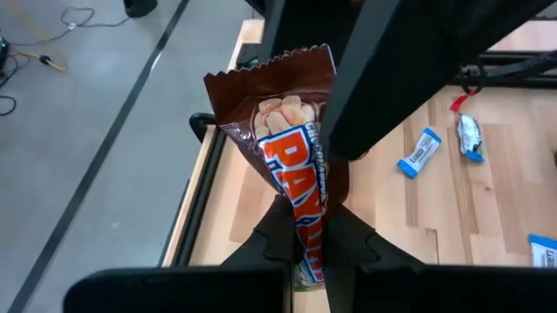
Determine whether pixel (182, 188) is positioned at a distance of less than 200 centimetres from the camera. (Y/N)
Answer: Y
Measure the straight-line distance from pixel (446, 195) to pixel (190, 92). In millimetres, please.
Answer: Somewhere around 1611 millimetres.
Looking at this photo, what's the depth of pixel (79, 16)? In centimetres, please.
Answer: Approximately 231.8 centimetres.
